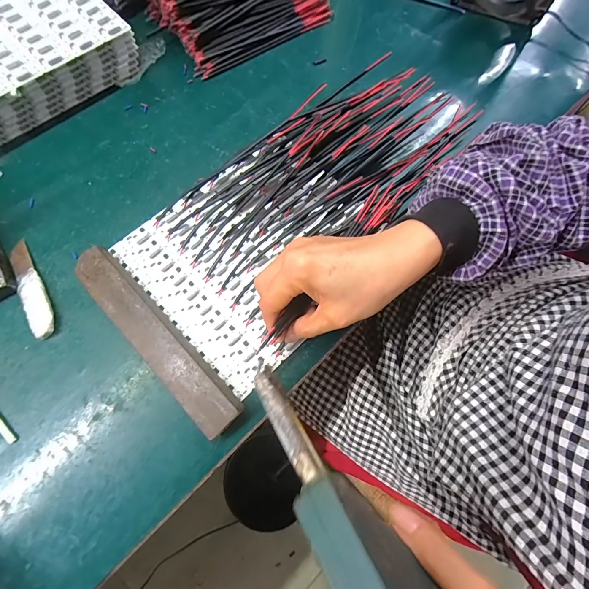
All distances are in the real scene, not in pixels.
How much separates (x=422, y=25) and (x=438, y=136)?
18.8 cm

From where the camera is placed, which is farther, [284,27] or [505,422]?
[284,27]

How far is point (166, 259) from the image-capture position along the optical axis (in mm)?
319

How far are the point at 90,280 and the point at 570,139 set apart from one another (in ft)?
1.331

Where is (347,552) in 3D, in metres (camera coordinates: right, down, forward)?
(0.025, 0.123, 0.154)

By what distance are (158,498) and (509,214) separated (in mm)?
343

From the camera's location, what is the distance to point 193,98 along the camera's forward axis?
38.7cm

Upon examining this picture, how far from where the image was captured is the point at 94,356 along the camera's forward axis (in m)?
0.289

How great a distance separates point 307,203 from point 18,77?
311 mm

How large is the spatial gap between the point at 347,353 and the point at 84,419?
26.8 cm

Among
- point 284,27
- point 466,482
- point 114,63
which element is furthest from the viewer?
point 284,27

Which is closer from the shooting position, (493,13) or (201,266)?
(201,266)

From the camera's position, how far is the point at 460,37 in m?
0.441

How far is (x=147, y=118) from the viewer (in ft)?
1.227

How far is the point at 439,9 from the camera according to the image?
44.2 centimetres

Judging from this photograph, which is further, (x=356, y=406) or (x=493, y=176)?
(x=356, y=406)

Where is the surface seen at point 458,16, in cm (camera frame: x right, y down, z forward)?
(22.3, -37.7, 43.9)

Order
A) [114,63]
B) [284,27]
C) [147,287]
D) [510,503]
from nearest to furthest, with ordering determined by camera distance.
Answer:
[510,503] → [147,287] → [114,63] → [284,27]

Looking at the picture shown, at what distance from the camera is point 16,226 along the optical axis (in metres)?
0.323

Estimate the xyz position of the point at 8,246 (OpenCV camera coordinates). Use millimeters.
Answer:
(-279, -47, 317)

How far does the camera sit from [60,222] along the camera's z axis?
0.328 metres

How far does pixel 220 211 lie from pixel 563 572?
360 mm

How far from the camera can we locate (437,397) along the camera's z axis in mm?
328
